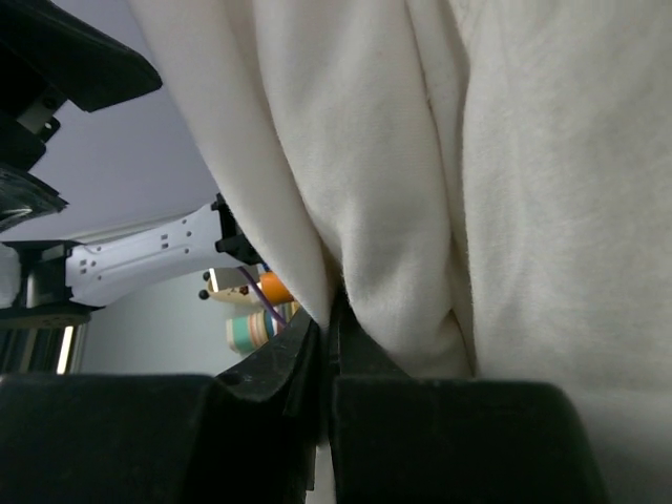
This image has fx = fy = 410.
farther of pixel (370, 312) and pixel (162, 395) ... pixel (370, 312)
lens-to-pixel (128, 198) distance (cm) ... 75.8
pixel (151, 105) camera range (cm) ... 63.0
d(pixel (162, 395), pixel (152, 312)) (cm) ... 357.6
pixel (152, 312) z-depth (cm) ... 324.3
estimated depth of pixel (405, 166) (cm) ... 10.2
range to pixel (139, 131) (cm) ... 66.1
